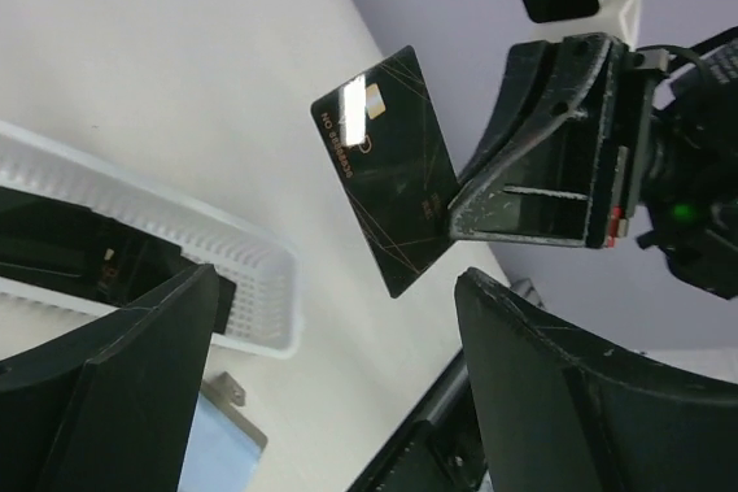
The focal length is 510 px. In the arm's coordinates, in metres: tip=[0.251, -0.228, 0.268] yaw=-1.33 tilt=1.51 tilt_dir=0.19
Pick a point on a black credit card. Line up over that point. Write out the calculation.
Black credit card: pixel (376, 122)
Where the gripper would land: (64, 427)
Error right in the image ≈ 0.013 m
Error up in the image ≈ 0.066 m
Image right, in the arm's axes = (cos(yaw), sin(yaw)) = (cos(-1.33), sin(-1.33)) = (0.238, -0.971)
Image up, in the arm's axes = (-sin(yaw), cos(yaw)) = (0.971, 0.238)
Move = error right × image right + error up × image up = 0.013 × (0.238, -0.971) + 0.066 × (0.971, 0.238) = (0.067, 0.003) m
New position = tip + move = (0.251, -0.228) + (0.067, 0.003) = (0.318, -0.225) m
Length of the move = √(0.067² + 0.003²) = 0.067 m
Already lined up (within 0.02 m)? 0.067 ≥ 0.02, so no
